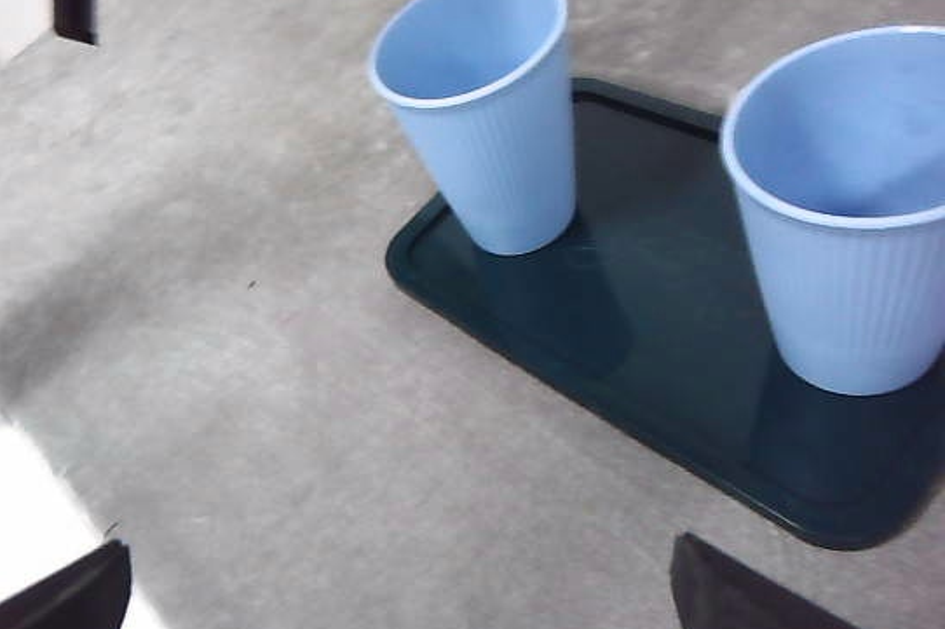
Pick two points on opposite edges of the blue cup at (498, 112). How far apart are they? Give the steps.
True size ≈ 7.5 cm
Opposite edges: (399, 118), (571, 108)
Apparent size = sqrt((571 - 399)^2 + (118 - 108)^2) = 172 px
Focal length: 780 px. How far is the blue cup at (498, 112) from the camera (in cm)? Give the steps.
Depth = focal length * true size / apparent size = 780 * 7.5 / 172 = 34.0 cm
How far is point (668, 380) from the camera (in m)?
0.327
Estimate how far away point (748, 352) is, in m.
0.321
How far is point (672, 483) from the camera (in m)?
0.306
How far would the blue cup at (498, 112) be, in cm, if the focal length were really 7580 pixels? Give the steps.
Depth = focal length * true size / apparent size = 7580 * 7.5 / 172 = 330.5 cm
